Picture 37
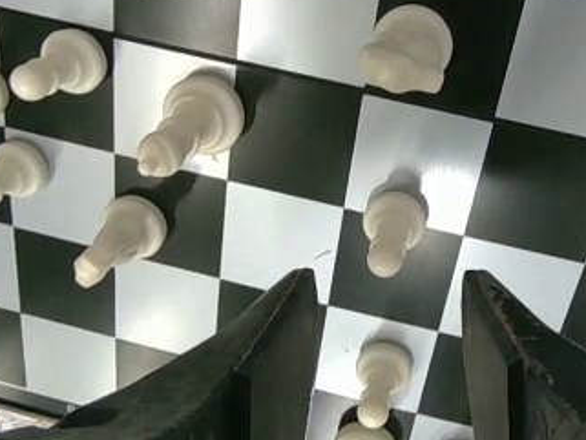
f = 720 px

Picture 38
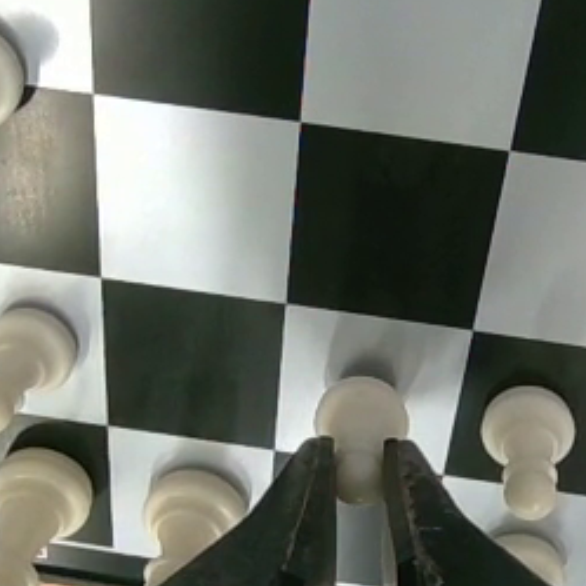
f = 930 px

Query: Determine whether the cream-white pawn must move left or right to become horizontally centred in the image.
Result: left
